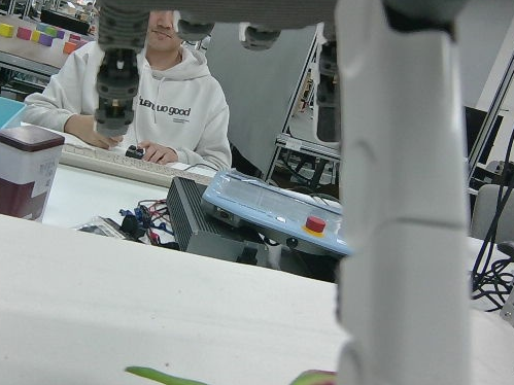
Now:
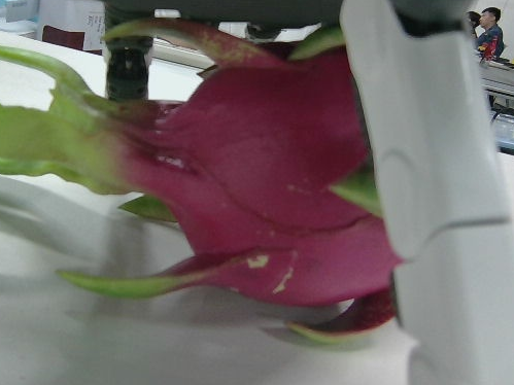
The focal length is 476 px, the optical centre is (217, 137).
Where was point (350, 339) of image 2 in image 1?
out of view
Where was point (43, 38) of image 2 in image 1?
out of view
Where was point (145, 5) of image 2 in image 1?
on the gripper
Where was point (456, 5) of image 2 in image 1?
on the gripper
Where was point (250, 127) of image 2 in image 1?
out of view
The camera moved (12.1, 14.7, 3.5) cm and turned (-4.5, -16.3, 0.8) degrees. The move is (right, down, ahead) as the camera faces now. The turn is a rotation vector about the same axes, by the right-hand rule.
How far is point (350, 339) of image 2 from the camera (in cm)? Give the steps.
Same point in image 1: out of view, so can't triangulate
Depth by eye ≈ 17.3 cm
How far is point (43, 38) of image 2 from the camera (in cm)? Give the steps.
Same point in image 1: out of view, so can't triangulate
Depth by eye ≈ 61.6 cm
